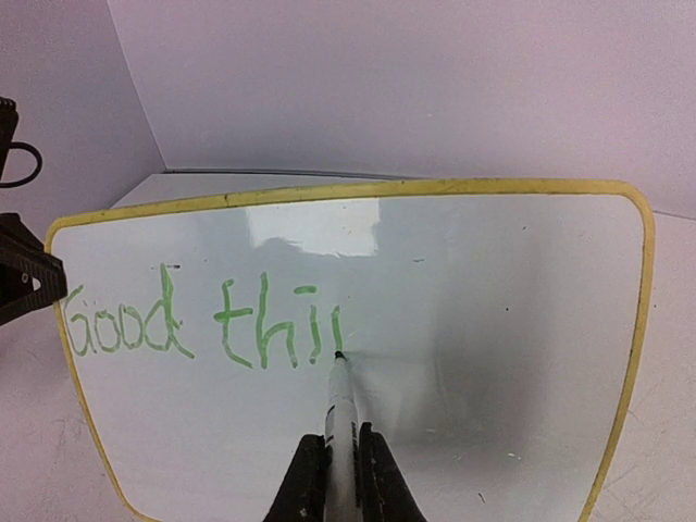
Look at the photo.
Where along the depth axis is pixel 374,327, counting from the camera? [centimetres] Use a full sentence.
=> The z-distance from the camera to pixel 374,327 is 14.2 centimetres.
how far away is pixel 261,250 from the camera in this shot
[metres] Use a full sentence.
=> The distance between the lens and pixel 261,250 is 0.145 metres.
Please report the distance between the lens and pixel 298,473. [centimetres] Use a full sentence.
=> Seen from the camera, pixel 298,473 lies at a depth of 7.3 centimetres.
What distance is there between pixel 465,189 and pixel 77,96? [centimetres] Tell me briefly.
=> Straight-line distance, pixel 465,189 to pixel 77,96: 78.6 centimetres.
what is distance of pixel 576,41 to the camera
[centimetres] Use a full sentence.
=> Relative to the camera, pixel 576,41 sits at a depth of 34.2 centimetres.
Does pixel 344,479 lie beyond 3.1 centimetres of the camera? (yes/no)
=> Yes
